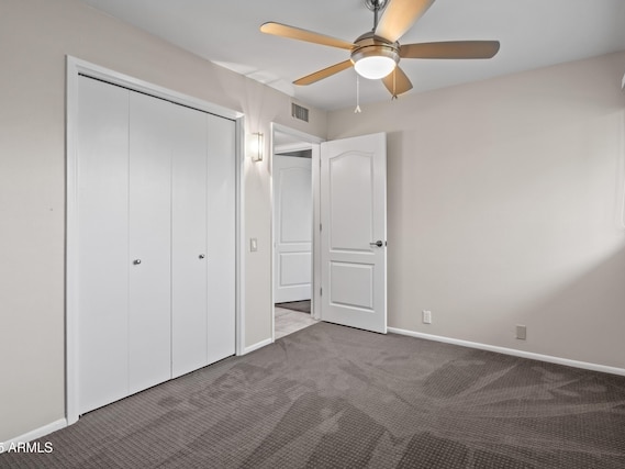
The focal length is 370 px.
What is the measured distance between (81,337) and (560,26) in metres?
3.72

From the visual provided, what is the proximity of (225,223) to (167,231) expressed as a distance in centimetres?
55

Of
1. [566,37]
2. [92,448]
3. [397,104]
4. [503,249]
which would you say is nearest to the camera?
[92,448]

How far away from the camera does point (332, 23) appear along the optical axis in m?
2.43

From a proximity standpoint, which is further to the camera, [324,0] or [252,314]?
[252,314]

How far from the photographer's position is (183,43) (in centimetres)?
278

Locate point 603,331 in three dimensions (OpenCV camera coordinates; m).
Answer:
(2.33, 0.77, 2.87)

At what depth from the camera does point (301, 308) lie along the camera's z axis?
5.31 m

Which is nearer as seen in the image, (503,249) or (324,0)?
(324,0)

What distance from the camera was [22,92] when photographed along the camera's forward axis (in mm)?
2044

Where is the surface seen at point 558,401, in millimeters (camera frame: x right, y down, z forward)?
(1654, 1122, 2419)

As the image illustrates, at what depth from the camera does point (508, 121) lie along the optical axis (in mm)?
3260

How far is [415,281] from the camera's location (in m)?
3.83

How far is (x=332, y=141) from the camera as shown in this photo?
4.35 meters

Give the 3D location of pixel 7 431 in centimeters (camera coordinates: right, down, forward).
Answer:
(-161, 104, 201)

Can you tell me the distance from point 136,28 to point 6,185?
1350 mm

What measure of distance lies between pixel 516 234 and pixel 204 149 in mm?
2809

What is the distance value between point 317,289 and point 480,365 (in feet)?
6.67

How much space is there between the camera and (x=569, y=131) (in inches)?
117

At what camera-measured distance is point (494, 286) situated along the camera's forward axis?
11.0ft

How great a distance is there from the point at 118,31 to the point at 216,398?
2535 mm

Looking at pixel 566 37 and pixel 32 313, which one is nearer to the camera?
pixel 32 313

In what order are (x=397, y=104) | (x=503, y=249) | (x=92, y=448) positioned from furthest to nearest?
(x=397, y=104)
(x=503, y=249)
(x=92, y=448)
